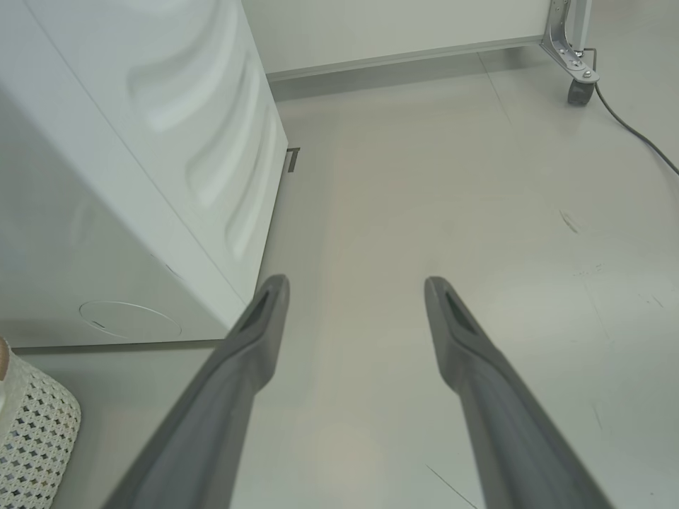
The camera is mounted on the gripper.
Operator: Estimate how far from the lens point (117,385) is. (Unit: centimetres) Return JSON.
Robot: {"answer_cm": 45.5}
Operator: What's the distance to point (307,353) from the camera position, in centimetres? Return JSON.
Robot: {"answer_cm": 44.6}
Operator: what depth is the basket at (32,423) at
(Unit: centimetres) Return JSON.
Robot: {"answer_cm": 34.7}
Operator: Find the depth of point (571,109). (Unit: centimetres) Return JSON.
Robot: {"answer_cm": 70.5}
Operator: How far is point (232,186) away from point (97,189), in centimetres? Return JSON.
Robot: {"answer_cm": 21.5}
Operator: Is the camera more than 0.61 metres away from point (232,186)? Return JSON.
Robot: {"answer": false}
